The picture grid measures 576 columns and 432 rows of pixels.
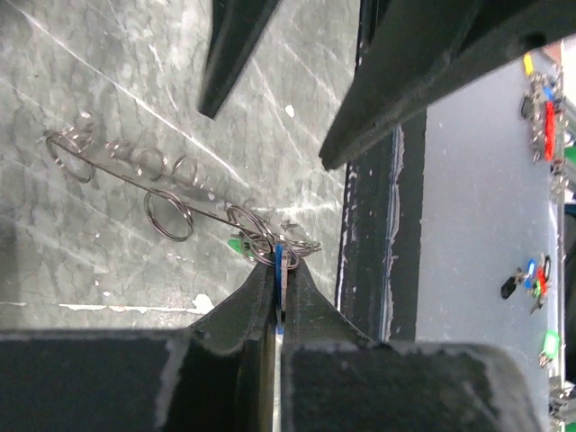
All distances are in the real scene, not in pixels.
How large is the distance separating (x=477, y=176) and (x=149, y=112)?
0.436 metres

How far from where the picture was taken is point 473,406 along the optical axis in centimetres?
3.0

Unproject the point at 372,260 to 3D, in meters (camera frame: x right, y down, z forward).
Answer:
(0.085, 0.045, 0.387)

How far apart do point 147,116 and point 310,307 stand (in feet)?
0.717

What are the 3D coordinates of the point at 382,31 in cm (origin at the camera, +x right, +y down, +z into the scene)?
(3.5, -6.8, 14.2)

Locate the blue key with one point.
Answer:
[279,258]

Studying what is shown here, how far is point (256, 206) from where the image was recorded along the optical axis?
31.2 centimetres

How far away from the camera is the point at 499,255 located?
0.546 m

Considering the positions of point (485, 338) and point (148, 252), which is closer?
point (148, 252)

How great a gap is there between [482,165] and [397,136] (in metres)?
0.193

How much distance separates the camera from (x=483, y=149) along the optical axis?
0.538 metres

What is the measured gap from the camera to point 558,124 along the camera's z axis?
70.8cm

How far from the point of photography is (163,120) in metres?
0.272

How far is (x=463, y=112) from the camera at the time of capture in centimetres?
51.0

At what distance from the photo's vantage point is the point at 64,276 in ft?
0.759

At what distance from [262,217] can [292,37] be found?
0.165 m

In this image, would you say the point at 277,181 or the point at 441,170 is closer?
the point at 277,181

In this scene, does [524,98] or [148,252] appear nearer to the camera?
[148,252]
